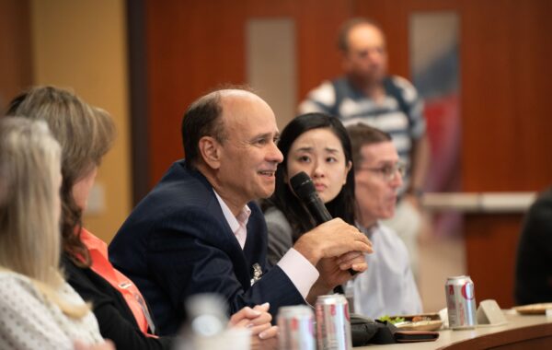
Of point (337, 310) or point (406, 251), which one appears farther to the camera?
point (406, 251)

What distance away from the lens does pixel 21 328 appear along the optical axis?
3435 millimetres

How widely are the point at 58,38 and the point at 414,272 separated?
2.38 meters

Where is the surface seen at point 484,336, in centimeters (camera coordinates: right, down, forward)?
(55, 42, 514)

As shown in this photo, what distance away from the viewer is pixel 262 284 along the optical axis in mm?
4759

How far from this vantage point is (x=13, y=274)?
350cm

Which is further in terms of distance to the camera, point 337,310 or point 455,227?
point 455,227

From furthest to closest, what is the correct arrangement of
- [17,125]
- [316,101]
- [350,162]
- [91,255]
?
[316,101]
[350,162]
[91,255]
[17,125]

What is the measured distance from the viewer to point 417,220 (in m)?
10.2

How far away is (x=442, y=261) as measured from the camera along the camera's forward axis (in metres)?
11.8

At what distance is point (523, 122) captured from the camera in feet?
39.1

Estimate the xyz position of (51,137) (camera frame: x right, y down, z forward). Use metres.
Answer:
(-0.42, -0.07, 3.69)

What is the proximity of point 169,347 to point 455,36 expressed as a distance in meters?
7.84

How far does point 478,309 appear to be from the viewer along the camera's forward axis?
5.70 metres

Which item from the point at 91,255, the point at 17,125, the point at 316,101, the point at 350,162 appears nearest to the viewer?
the point at 17,125

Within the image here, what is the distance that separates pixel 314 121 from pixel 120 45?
4967mm

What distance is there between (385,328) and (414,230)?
517 cm

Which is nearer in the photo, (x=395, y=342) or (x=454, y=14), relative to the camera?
(x=395, y=342)

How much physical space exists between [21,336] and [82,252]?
69 centimetres

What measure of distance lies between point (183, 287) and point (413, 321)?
3.28ft

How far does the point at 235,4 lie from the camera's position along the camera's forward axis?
11644mm

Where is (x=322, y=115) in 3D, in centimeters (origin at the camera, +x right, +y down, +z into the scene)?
(15, -19, 627)

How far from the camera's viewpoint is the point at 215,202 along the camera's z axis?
500 cm
